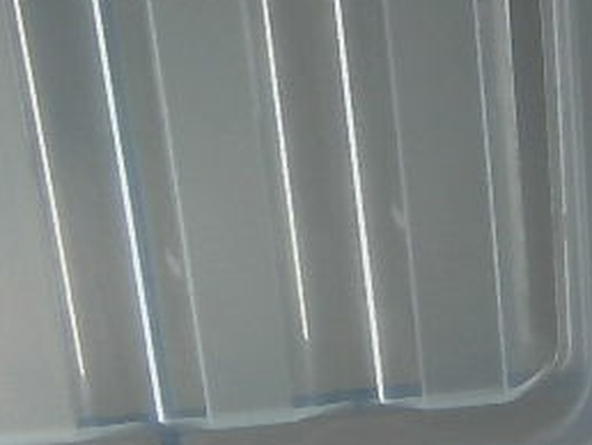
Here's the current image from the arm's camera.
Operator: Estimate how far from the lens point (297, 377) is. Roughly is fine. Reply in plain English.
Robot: Maybe 51 cm.
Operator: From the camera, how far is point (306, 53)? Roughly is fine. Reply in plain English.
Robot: Estimated at 46 cm.
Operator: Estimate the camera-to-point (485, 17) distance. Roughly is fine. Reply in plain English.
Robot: I'd estimate 45 cm.
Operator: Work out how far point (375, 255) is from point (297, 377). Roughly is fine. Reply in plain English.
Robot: That's roughly 7 cm.
